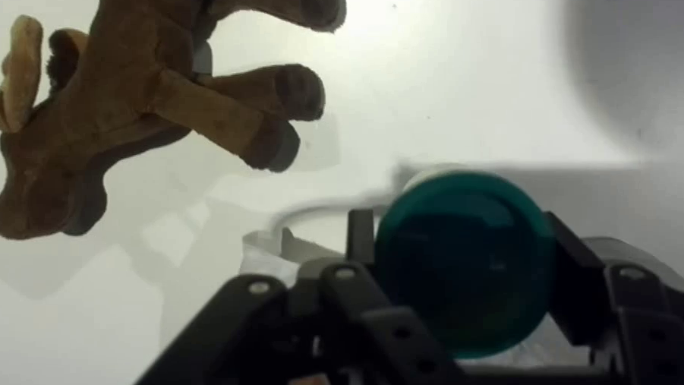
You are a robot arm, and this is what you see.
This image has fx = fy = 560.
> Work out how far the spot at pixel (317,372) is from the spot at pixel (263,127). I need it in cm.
19.0
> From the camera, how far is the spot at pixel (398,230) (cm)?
15.5
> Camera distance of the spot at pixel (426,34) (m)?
0.311
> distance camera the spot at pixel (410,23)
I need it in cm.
31.1
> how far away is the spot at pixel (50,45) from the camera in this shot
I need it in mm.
322
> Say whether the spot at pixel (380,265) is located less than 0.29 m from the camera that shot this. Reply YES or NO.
YES
